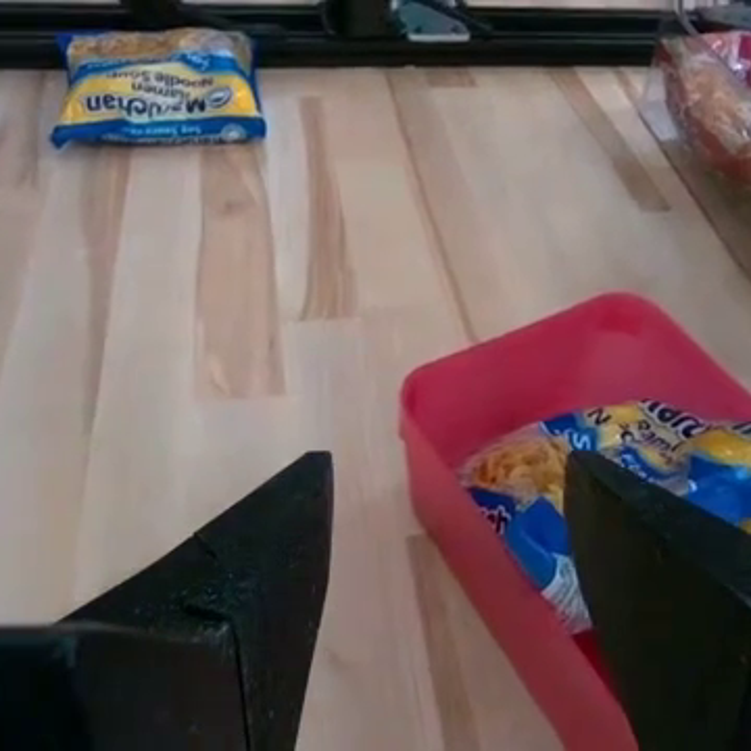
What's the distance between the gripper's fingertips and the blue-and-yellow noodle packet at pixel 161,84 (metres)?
Around 0.437 metres
